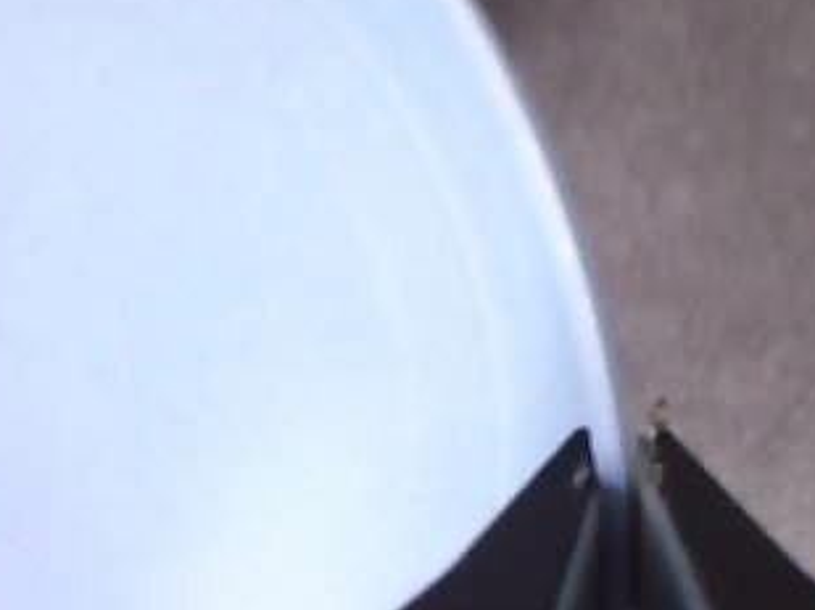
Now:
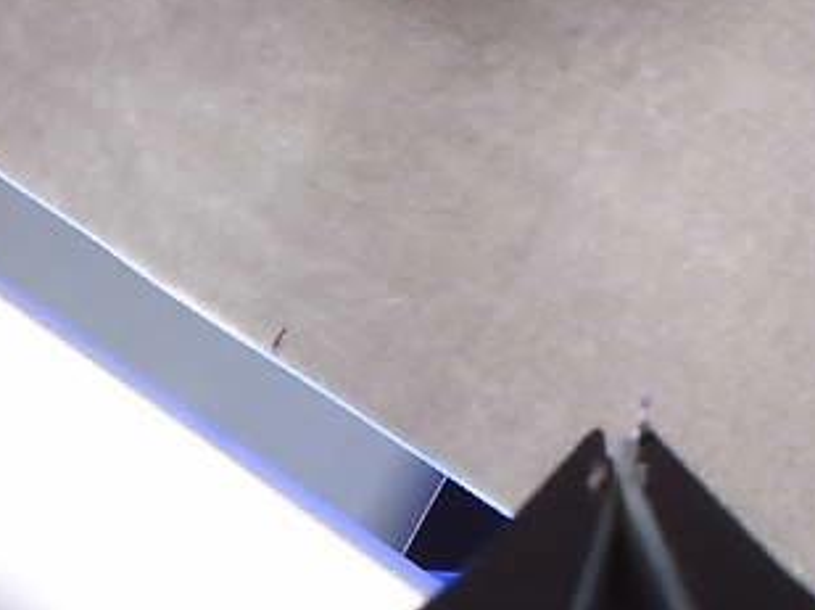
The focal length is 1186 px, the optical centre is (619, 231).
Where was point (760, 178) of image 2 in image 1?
hidden
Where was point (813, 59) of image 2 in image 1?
hidden
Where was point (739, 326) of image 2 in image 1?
hidden
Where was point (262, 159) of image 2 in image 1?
out of view
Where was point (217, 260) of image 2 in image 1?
out of view
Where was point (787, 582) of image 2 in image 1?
on the gripper
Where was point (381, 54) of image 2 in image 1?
out of view
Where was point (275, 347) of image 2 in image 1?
out of view
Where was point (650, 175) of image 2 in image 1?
hidden
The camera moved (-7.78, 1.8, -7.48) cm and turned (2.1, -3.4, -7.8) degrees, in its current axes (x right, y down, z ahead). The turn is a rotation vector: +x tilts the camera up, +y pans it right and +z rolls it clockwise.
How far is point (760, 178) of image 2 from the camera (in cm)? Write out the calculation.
In image 1: hidden, so can't triangulate
Estimated depth ~ 40.0 cm
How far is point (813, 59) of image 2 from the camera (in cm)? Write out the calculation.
In image 1: hidden, so can't triangulate
Estimated depth ~ 40.1 cm
